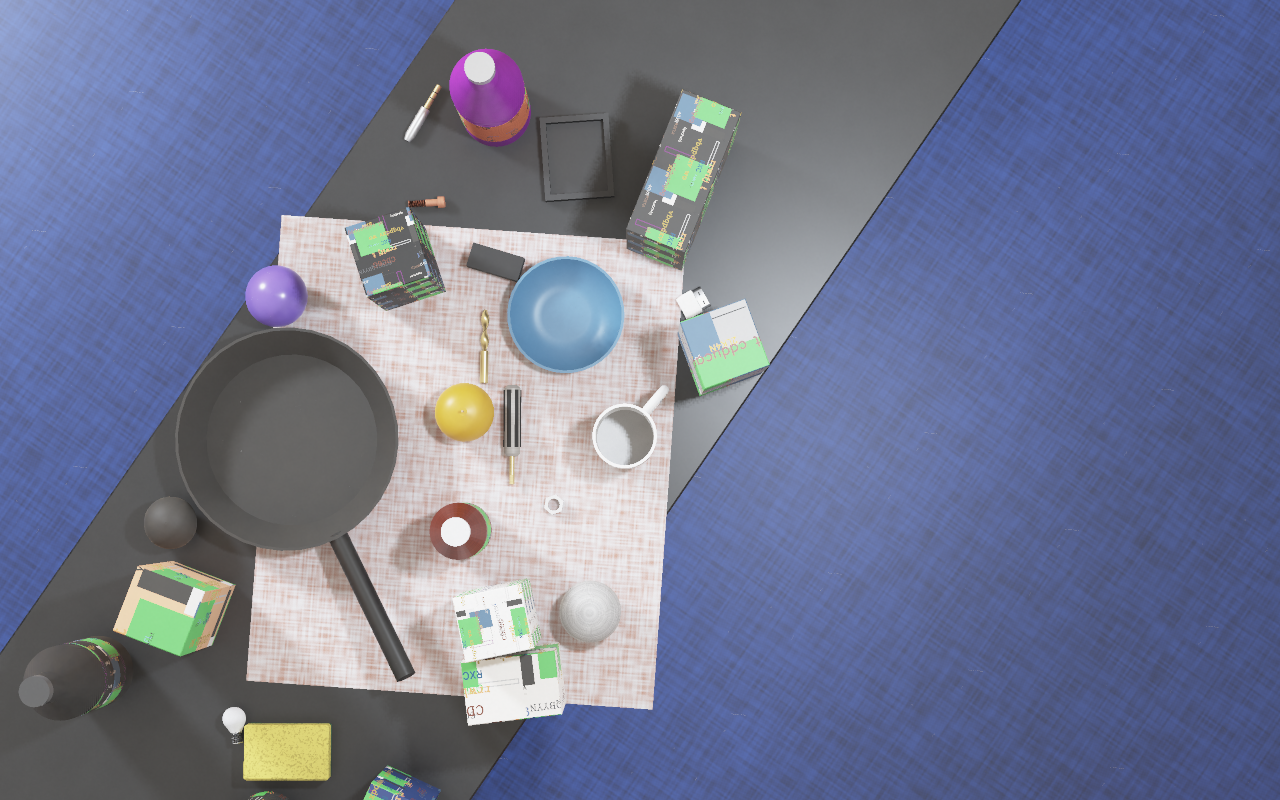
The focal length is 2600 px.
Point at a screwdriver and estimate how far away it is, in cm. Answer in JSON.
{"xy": [512, 425], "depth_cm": 281.3}
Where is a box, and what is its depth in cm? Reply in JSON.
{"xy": [682, 179], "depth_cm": 263.1}
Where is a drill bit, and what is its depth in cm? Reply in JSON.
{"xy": [484, 350], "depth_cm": 282.5}
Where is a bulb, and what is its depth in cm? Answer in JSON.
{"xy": [234, 723], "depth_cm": 279.5}
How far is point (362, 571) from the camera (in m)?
2.775
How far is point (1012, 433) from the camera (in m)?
3.471
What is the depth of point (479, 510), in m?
2.756
